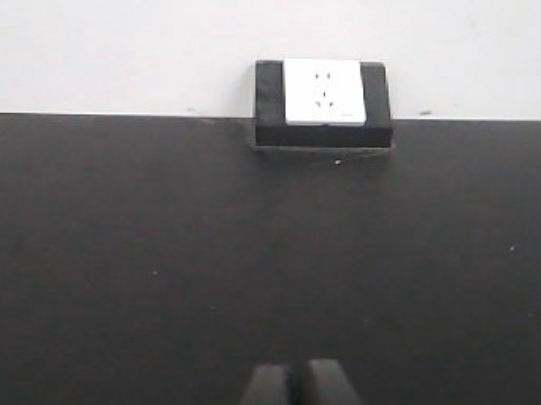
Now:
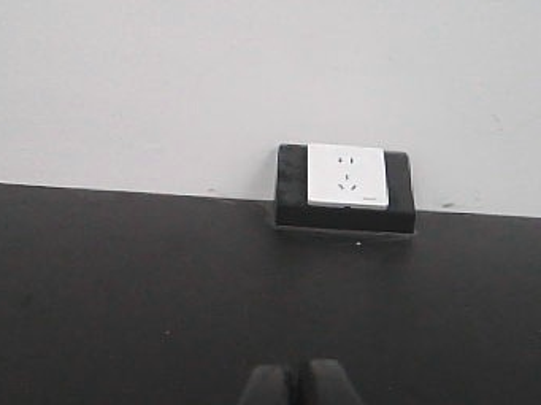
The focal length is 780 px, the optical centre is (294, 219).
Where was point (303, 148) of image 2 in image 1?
[279, 64]
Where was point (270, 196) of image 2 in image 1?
[249, 113]
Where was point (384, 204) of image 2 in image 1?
[361, 119]
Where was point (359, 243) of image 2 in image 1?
[337, 161]
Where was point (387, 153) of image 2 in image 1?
[364, 64]
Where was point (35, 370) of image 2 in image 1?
[33, 319]
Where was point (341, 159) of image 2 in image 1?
[318, 75]
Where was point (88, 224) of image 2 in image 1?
[70, 155]
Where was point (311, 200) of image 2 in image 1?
[289, 120]
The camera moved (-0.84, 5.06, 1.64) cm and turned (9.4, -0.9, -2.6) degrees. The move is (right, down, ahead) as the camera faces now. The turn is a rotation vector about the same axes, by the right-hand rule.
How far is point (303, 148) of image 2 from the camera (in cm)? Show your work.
In image 1: (279, 64)
Lens distortion: small
Without the rotation = (279, 64) rotated by (-9.4, 0.9, 2.6) degrees = (295, 194)
Shift in y = 194 - 148 = 46 px
Pixels from centre = 194 - 219 = -25 px
Depth = (focal length * move down - pixels from centre * move ahead) / shift = (780 * 5.06 - (-25) * 1.64) / 46 = (3946.8 - (-41)) / 46 = 3987.8 / 46 = 86.7 cm
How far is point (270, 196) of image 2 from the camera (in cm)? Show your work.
In image 1: (249, 113)
Lens distortion: small
Without the rotation = (249, 113) rotated by (-9.4, 0.9, 2.6) degrees = (264, 240)
Shift in y = 240 - 196 = 44 px
Pixels from centre = 240 - 219 = 21 px
Depth = (focal length * move down - pixels from centre * move ahead) / shift = (780 * 5.06 - 21 * 1.64) / 44 = (3946.8 - 34.44) / 44 = 3912.36 / 44 = 88.9 cm
